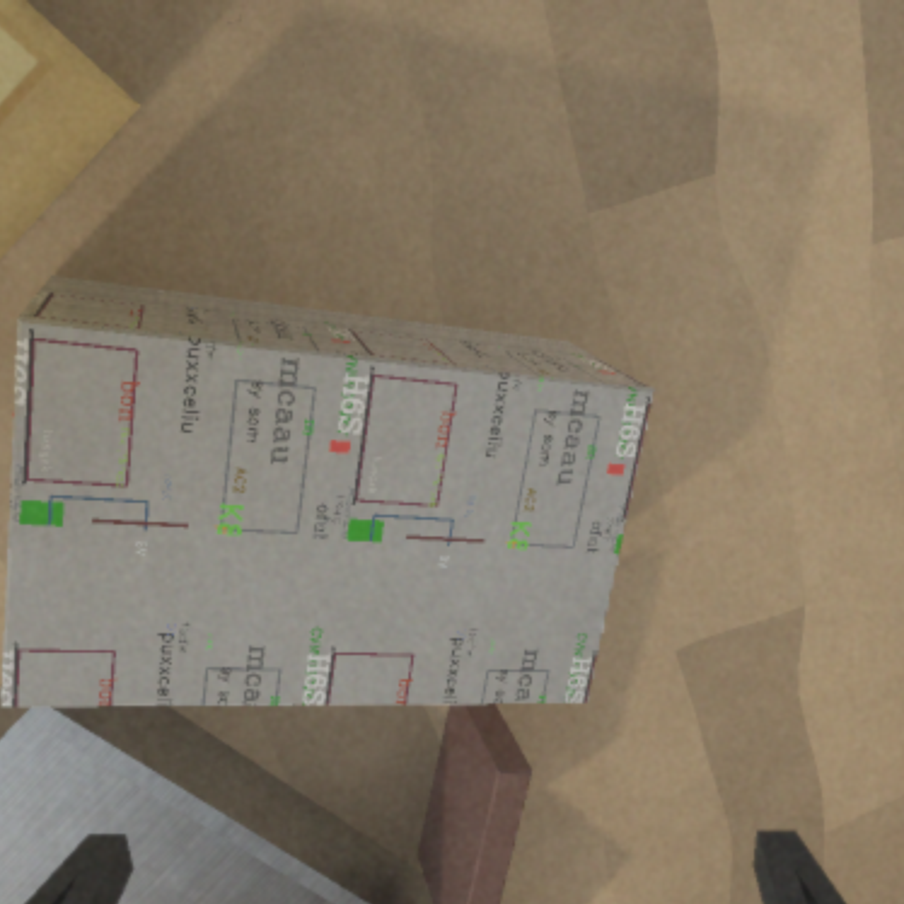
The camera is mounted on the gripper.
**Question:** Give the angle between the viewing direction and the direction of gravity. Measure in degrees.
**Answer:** 23°.

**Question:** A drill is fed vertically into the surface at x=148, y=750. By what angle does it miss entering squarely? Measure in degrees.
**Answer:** 89°.

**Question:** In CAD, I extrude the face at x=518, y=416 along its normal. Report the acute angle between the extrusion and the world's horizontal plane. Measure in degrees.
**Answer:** 90°.

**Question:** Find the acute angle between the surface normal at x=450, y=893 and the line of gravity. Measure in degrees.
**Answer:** 90°.

